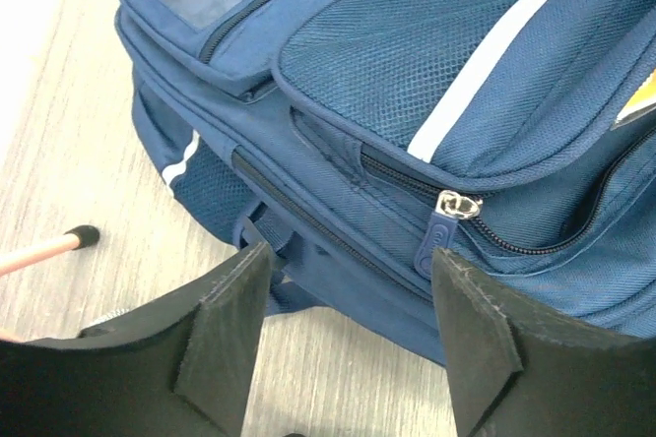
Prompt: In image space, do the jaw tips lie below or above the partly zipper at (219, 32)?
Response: below

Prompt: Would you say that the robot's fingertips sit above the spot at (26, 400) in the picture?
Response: yes

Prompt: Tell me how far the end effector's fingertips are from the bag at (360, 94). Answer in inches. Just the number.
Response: 2.5

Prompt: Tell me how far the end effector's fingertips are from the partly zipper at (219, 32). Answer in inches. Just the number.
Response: 6.4

